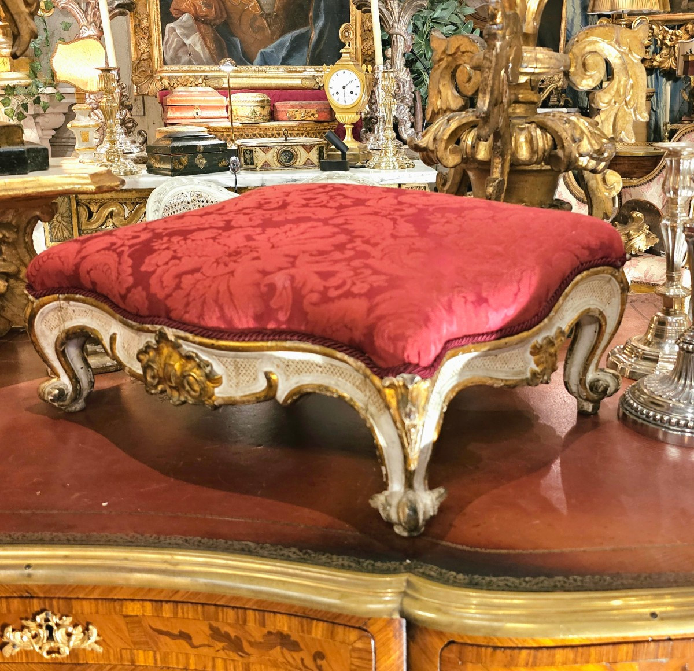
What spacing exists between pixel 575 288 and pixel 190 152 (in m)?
1.60

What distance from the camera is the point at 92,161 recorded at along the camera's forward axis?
8.16 ft

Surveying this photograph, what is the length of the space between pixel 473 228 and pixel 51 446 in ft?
2.49

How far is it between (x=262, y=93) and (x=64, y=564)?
319 centimetres

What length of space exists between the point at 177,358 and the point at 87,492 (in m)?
0.26

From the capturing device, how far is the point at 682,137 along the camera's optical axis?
2.92m

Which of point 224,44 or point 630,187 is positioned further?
point 224,44

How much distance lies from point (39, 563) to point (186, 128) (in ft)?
6.03

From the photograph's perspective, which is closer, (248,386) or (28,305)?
(248,386)

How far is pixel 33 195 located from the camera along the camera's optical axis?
1.71 meters

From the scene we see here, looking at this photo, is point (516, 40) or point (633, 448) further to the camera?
point (516, 40)

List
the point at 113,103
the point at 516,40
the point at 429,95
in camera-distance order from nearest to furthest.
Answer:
the point at 516,40, the point at 429,95, the point at 113,103

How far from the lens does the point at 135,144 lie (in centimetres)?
297

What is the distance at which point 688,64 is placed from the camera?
3.60 meters

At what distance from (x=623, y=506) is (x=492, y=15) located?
2.93 ft

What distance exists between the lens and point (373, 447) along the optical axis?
1282mm

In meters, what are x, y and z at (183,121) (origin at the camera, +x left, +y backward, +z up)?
(0.72, -3.51, 0.94)

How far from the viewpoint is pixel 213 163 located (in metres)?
2.49

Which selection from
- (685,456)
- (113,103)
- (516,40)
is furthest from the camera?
(113,103)

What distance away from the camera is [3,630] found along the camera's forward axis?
1.03 meters

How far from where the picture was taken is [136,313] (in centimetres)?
109

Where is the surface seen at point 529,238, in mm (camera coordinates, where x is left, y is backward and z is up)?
(-252, -1102, 134)

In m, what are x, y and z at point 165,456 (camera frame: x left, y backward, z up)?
(0.29, -1.26, -0.19)
